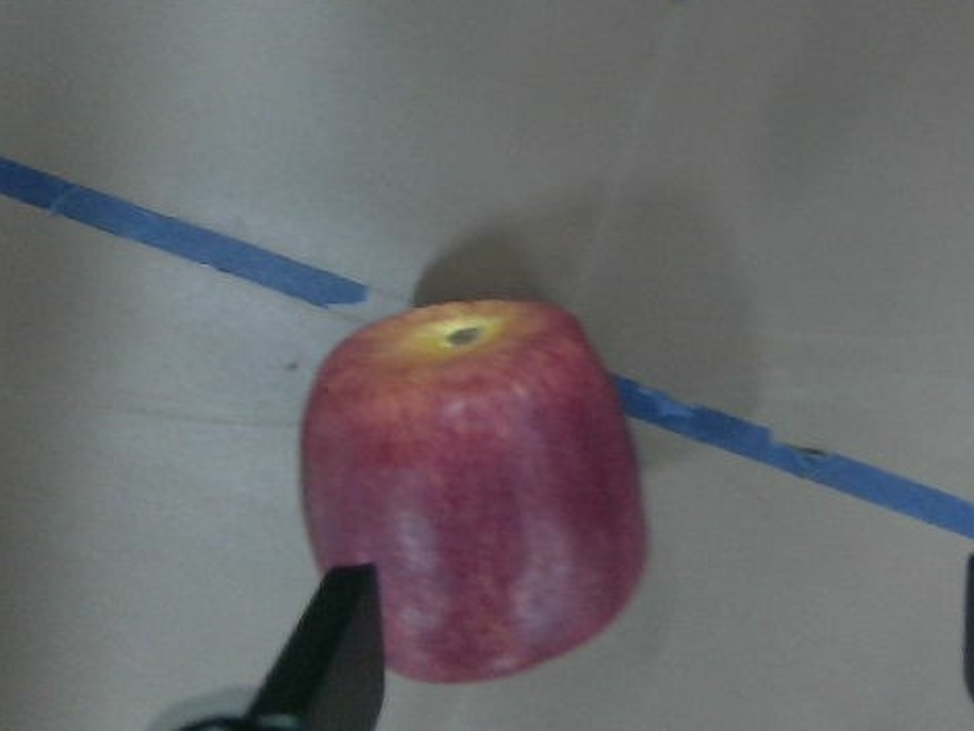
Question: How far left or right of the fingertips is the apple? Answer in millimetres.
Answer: Close to 37 millimetres left.

